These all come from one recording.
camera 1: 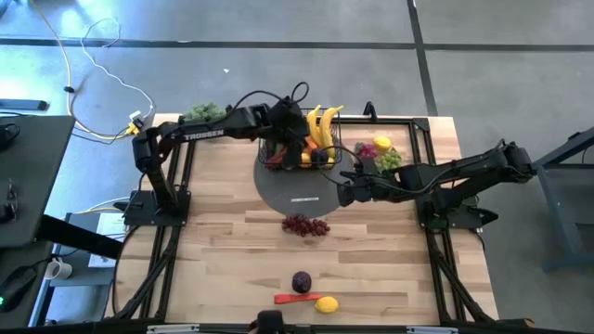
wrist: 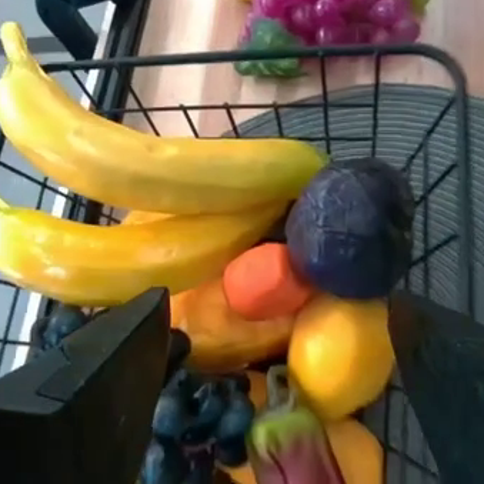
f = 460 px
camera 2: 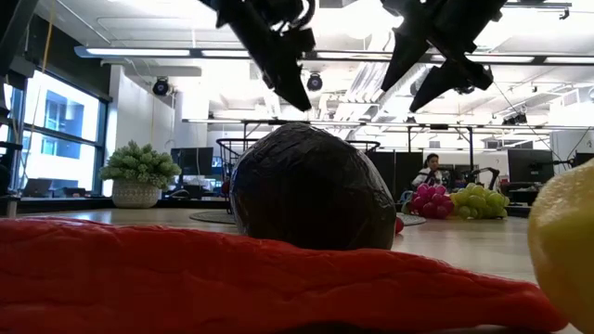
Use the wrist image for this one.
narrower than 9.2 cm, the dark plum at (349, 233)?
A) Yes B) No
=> A
